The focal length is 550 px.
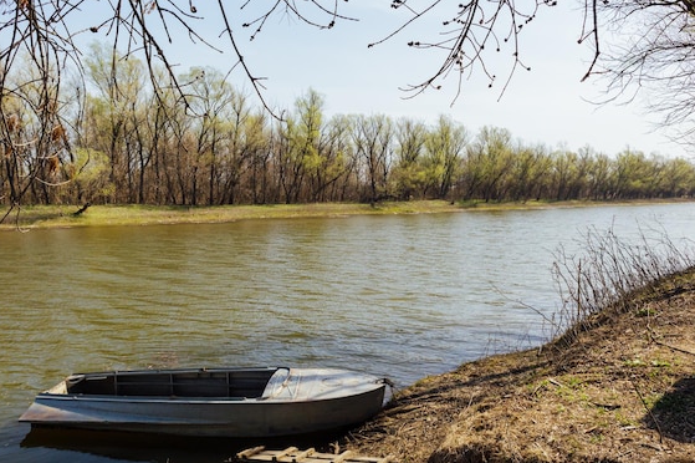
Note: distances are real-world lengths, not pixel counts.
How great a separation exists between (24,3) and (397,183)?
67728mm

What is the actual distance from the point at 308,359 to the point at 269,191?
54.1 metres

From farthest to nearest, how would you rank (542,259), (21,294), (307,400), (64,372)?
(542,259)
(21,294)
(64,372)
(307,400)

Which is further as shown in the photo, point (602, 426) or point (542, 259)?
point (542, 259)

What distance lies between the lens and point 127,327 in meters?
14.6

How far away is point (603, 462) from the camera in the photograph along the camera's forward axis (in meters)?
4.33

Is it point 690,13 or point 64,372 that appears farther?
point 64,372

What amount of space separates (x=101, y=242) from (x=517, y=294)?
2401 centimetres

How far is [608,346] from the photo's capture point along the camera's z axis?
7664mm

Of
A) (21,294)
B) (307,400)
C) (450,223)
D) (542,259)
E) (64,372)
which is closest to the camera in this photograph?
(307,400)

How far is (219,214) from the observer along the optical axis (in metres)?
50.3

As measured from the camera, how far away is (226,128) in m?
54.7

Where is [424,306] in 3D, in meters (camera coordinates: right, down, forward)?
(2.39, 2.33, 16.97)

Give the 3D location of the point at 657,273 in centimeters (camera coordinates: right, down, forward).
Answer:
(722, 97, 1286)

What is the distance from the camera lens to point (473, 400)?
7.60 m

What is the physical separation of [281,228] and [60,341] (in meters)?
29.7

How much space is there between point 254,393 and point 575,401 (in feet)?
17.8

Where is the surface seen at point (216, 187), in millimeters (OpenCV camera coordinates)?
(-14347, -4852, 59758)

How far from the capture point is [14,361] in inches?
468

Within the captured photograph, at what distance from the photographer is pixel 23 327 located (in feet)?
47.2

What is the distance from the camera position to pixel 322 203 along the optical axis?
61.6m

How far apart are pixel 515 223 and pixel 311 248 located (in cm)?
2538

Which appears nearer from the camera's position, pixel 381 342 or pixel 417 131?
pixel 381 342
